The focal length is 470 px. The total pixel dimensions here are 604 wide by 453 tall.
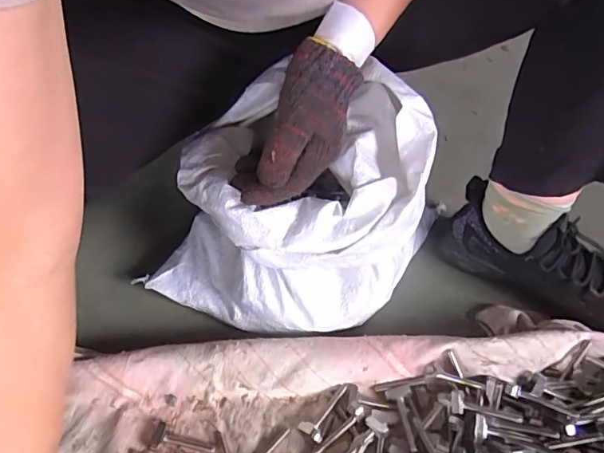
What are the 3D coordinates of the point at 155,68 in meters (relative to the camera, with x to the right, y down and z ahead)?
(-0.128, -0.139, 0.407)

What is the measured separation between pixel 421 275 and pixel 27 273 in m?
0.43

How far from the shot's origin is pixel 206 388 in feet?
1.57

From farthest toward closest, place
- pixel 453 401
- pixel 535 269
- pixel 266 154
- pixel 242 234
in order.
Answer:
pixel 535 269
pixel 453 401
pixel 242 234
pixel 266 154

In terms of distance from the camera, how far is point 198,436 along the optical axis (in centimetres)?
46.0

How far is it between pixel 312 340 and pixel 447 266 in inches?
8.07

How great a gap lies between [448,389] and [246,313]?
0.22 metres

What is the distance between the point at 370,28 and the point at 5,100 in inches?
10.32

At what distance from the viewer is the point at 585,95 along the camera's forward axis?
0.36m

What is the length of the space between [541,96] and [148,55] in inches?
13.27

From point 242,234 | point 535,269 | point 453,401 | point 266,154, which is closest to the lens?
point 266,154

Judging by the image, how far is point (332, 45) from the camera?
358 millimetres

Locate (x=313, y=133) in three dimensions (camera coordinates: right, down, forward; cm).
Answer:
(0.8, -7.1, 35.9)

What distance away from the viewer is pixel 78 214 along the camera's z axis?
0.29 meters

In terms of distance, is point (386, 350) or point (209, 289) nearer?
point (386, 350)

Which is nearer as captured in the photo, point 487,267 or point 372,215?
point 372,215

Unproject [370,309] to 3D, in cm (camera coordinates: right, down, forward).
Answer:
(7.1, 8.5, 48.9)

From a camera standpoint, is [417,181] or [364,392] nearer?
[417,181]

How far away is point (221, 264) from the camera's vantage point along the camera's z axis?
524 millimetres

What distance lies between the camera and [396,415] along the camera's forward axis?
0.46m

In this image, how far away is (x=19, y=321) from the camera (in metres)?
0.28

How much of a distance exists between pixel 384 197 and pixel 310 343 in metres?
0.18

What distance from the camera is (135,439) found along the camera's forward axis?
0.46 metres
